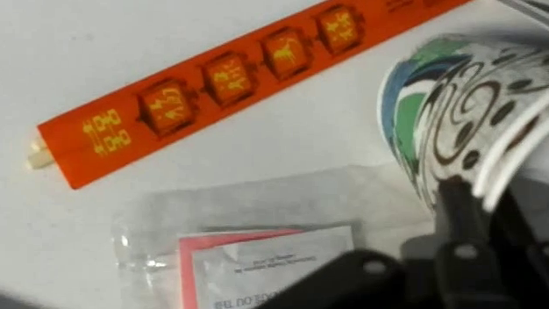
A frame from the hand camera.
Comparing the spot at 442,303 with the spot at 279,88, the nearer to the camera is the spot at 442,303.
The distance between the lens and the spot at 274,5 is 11.1 in.
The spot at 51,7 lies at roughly 10.3 in from the camera.
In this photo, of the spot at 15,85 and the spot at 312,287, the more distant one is the spot at 15,85.
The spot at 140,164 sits 10.1 in from the camera.
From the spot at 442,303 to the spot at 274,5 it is 7.9 in.
